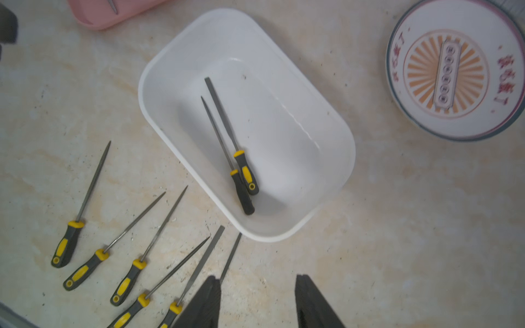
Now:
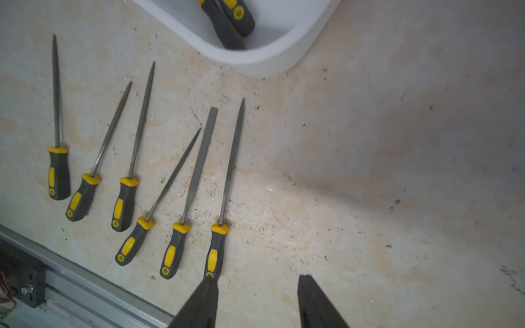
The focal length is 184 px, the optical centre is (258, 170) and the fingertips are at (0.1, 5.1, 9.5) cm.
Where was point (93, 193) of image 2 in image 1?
[96, 265]
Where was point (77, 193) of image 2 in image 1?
[84, 265]
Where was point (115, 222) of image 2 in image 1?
[116, 297]
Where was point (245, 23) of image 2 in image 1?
[254, 191]
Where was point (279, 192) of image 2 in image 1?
[255, 291]
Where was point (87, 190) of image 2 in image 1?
[95, 264]
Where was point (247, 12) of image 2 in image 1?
[256, 186]
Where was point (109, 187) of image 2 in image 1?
[115, 263]
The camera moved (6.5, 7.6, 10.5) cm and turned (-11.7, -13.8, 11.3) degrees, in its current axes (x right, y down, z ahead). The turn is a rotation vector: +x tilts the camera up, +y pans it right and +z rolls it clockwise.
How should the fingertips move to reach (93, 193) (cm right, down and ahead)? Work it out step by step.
Same point in image 1: (96, 265)
Lens distortion: small
Corrected for the turn = (96, 265) rotated by (11.7, 13.8, -11.3) degrees = (184, 231)
Disparity in x = 184 - 93 = 91 px
Pixels from centre = 184 - 258 = -74 px
Depth = (focal length * move right - pixels from centre * move ahead) / disparity = (184 * 6.5 - (-74) * 10.5) / 91 = (1196 - (-777)) / 91 = 1973 / 91 = 21.7 cm
Right of the camera ≈ -19.6 cm
Down from the camera ≈ 2.4 cm
From the fingertips = (right, down, depth) - fingertips = (-19.6, 2.4, 21.7) - (0.1, 5.1, 9.5) = (-19.7, -2.7, 12.2) cm
Would closing now pinch that exact spot? no
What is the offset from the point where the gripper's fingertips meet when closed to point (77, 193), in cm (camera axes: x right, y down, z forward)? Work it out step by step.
Same point in image 1: (84, 265)
Lens distortion: small
Corrected for the turn = (84, 265) rotated by (11.7, 13.8, -11.3) degrees = (176, 232)
Disparity in x = 176 - 77 = 99 px
Pixels from centre = 176 - 258 = -82 px
Depth = (focal length * move right - pixels from centre * move ahead) / disparity = (184 * 6.5 - (-82) * 10.5) / 99 = (1196 - (-861)) / 99 = 2057 / 99 = 20.8 cm
Right of the camera ≈ -20.6 cm
Down from the camera ≈ 2.4 cm
From the fingertips = (right, down, depth) - fingertips = (-20.6, 2.4, 20.8) - (0.1, 5.1, 9.5) = (-20.7, -2.7, 11.3) cm
Would closing now pinch that exact spot? no
